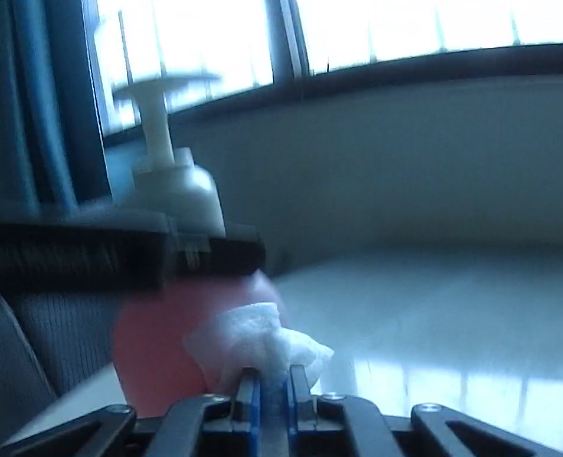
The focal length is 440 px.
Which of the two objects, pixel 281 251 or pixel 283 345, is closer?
pixel 283 345

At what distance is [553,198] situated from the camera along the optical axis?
0.570 meters

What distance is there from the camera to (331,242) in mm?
849

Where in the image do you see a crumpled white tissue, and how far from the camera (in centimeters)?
(262, 338), 12.6 centimeters

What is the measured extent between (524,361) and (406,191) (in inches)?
17.79

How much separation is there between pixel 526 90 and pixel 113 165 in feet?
3.349

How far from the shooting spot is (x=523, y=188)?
600 mm

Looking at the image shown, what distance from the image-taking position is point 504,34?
2.363ft

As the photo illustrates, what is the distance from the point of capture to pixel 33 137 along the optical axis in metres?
0.964

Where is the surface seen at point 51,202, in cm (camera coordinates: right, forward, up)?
(-57.8, 100.0, 8.0)

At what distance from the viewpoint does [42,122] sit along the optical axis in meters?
0.953

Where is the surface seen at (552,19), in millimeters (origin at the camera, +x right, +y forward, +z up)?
(502, 649, 417)

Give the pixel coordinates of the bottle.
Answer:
(167, 350)

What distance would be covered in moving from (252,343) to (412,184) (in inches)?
25.57

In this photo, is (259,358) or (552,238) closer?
(259,358)

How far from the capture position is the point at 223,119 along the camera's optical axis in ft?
3.169

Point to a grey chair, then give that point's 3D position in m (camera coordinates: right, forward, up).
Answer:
(55, 344), at (-0.422, 0.717, -0.204)

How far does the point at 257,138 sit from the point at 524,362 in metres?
0.722

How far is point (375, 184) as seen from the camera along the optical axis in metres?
0.766

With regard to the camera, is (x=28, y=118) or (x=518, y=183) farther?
(x=28, y=118)
